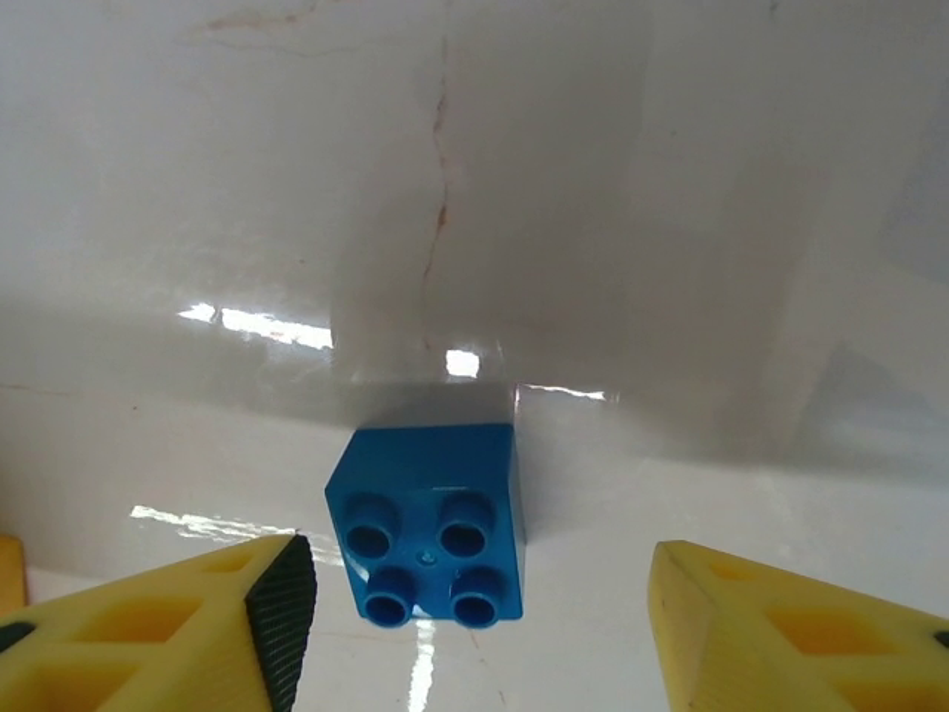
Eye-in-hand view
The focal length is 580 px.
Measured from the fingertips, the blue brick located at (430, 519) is 0.4 inches away.
